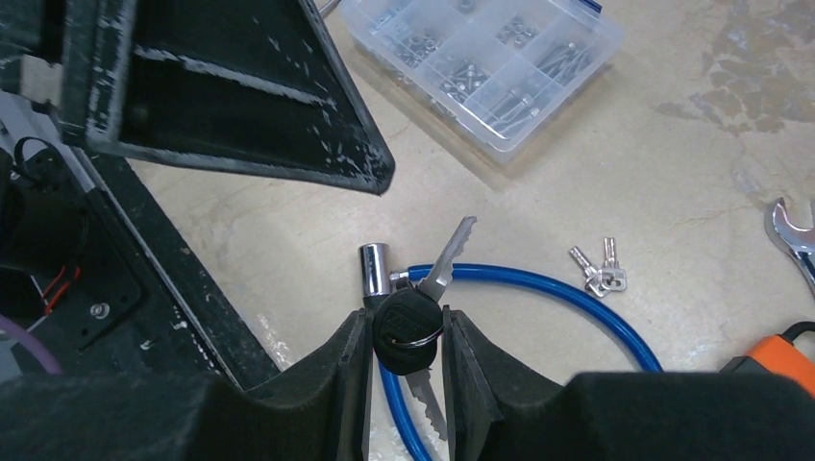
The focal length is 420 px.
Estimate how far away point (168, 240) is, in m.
0.368
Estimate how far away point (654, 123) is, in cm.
33.6
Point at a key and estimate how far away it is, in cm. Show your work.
Position in the image: (592, 274)
Edges: (577, 247), (601, 297)
Apparent span = sqrt((601 - 577)**2 + (297 - 247)**2) = 55 px
Actual span ~ 4.0 cm
Distance = focal length * actual span / apparent span = 420 * 4.0 / 55 = 30.5 cm
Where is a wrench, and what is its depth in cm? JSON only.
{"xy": [793, 239], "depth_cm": 29.2}
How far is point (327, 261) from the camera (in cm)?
34.0
